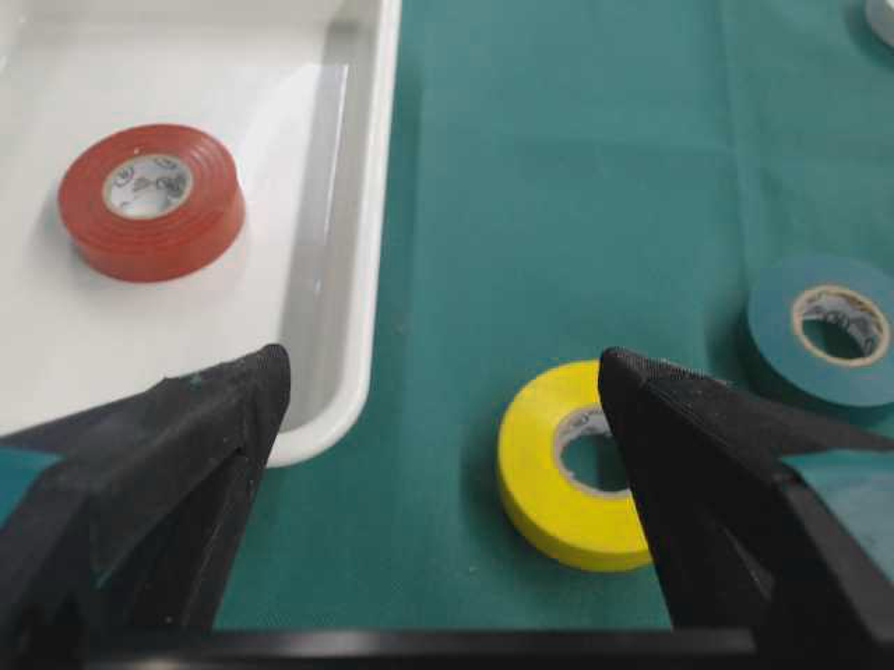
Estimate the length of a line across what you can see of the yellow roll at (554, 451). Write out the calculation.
Real span ≈ 6.9 cm
Endpoints: (535, 379), (587, 570)
Apparent span = sqrt((587 - 535)^2 + (570 - 379)^2) = 198 px
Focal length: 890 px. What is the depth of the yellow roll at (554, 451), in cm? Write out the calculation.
Distance from the camera = focal length * real span / apparent span = 890 * 6.9 / 198 = 31.0 cm
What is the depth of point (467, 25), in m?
0.469
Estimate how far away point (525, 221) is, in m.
0.395
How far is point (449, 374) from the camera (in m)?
0.350
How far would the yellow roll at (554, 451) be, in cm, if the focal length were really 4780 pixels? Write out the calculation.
Distance from the camera = focal length * real span / apparent span = 4780 * 6.9 / 198 = 166.6 cm
